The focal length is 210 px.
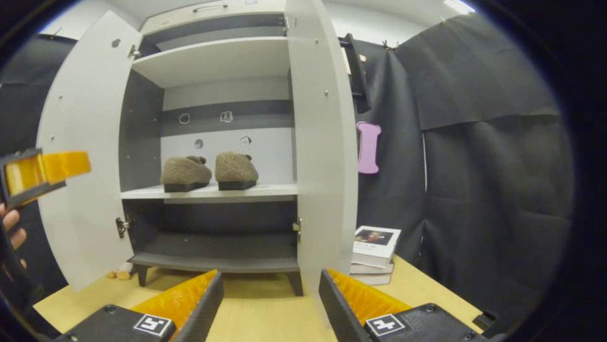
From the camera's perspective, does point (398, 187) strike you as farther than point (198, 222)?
Yes

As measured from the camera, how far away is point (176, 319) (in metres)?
0.06

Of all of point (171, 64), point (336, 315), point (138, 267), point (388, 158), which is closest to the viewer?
point (336, 315)

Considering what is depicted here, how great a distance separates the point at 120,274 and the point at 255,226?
21.04 inches

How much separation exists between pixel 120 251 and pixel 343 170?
0.55 m

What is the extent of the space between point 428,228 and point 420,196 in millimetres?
227

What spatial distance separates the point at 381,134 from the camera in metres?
1.05

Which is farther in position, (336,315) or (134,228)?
(134,228)

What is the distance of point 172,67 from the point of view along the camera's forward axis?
1.591ft

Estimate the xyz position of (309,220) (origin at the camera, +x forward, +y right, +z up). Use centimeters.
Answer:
(32.5, 1.1, -9.1)

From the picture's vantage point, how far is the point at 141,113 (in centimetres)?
48.0

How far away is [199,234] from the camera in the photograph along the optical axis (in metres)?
0.60

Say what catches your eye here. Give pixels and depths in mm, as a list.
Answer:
- light wooden table (268, 341): 254 mm
- shoe cabinet (214, 60): 519 mm

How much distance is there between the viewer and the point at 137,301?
0.948 feet

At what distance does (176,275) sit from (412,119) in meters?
1.39

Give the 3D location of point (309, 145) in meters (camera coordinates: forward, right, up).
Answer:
(0.321, 0.011, 0.045)

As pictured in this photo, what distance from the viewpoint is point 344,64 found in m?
0.18

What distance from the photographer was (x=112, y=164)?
1.125 feet
